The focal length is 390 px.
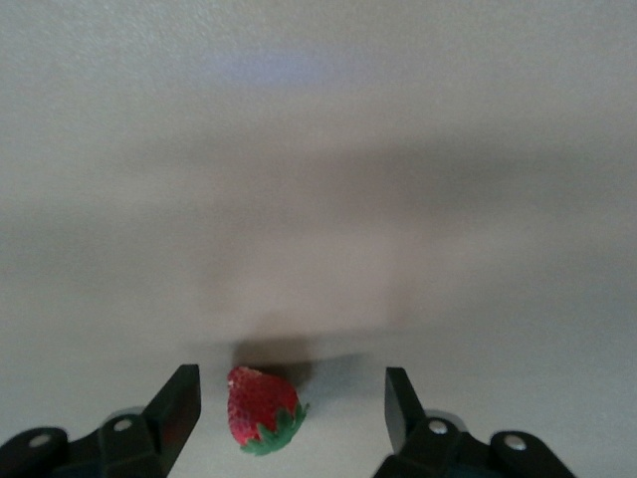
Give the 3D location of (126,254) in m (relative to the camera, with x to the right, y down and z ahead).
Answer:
(-0.079, 0.006, 0.156)

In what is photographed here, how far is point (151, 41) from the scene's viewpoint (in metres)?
0.129

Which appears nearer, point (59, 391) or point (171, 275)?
point (171, 275)

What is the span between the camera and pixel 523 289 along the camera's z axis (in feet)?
0.521

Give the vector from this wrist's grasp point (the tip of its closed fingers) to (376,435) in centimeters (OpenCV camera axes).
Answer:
(3.8, 3.6, 2.4)

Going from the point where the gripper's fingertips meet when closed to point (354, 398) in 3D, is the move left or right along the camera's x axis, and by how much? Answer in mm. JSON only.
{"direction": "right", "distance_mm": 27}

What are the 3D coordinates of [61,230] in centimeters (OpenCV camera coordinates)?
(-10.4, -0.4, 15.3)

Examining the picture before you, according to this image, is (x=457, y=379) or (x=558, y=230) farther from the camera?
(x=457, y=379)

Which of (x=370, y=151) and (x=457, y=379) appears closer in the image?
(x=370, y=151)

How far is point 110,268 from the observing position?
0.521 ft

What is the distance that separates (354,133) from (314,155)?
0.055ft

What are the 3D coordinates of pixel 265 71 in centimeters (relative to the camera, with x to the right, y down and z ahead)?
(-1.9, -5.8, 13.1)

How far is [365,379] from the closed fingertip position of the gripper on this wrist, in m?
0.034

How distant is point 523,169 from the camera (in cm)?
14.2

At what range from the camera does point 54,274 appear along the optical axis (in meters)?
0.160

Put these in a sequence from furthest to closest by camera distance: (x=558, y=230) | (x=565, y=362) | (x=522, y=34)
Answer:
(x=565, y=362)
(x=558, y=230)
(x=522, y=34)

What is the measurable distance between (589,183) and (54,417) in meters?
0.259

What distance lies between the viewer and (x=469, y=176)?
143 mm

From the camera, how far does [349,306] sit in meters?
0.163

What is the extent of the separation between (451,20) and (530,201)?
71 millimetres

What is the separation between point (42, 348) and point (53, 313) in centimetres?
2.0

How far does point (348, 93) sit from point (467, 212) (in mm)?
63

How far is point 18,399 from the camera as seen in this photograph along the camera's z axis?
183mm

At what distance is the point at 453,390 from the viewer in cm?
17.8

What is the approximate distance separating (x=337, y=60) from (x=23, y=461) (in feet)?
0.474

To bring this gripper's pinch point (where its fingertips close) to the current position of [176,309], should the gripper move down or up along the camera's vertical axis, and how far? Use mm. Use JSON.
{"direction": "up", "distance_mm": 30}

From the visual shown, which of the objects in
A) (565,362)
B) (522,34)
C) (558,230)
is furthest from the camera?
(565,362)
